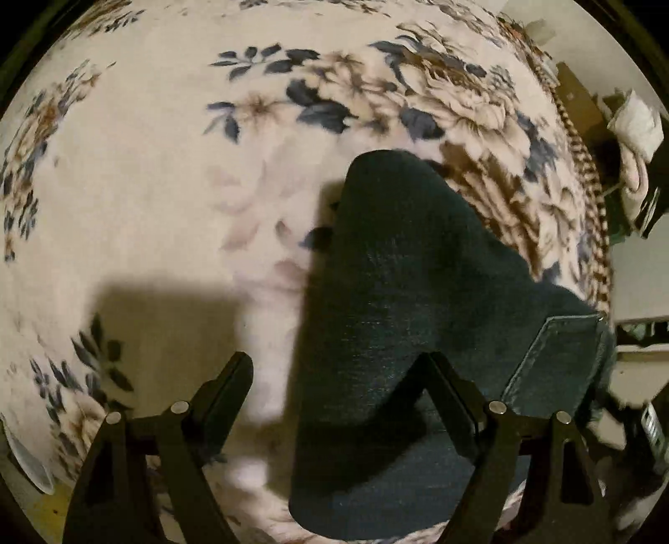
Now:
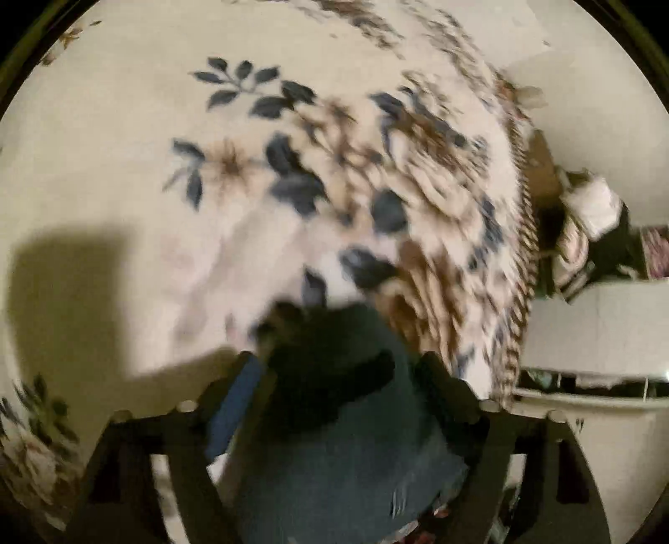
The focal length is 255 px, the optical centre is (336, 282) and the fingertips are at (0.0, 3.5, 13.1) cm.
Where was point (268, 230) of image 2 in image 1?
[305, 147]
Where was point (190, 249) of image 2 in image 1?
[236, 172]
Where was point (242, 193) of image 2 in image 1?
[274, 123]
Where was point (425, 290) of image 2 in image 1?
[483, 191]
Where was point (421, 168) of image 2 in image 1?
[441, 90]
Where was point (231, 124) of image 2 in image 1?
[251, 83]
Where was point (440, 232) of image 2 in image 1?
[481, 140]
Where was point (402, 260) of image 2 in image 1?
[450, 161]
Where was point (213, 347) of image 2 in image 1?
[267, 252]
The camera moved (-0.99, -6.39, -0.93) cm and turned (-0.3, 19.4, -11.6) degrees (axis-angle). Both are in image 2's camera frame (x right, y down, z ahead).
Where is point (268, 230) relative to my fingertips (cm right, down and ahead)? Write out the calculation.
In image 1: (305, 147)
Lens distortion: too large to triangulate
Depth by eye ≈ 14.1 cm
Right of the camera ≈ -3.9 cm
Down from the camera ≈ -3.0 cm
From the fingertips = (right, down, depth) - fingertips = (-3.9, -3.0, 14.1) - (0.0, 3.5, 13.1) = (-3.9, -6.5, 1.0) cm
Is that point where the fingertips would close? no
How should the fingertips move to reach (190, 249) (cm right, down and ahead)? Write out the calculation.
In image 1: (236, 172)
Lens distortion: too large to triangulate
Depth by eye ≈ 11.5 cm
Right of the camera ≈ -7.5 cm
Down from the camera ≈ -1.7 cm
From the fingertips = (right, down, depth) - fingertips = (-7.5, -1.7, 11.5) - (0.0, 3.5, 13.1) = (-7.5, -5.2, -1.6) cm
Is that point where the fingertips would close? no
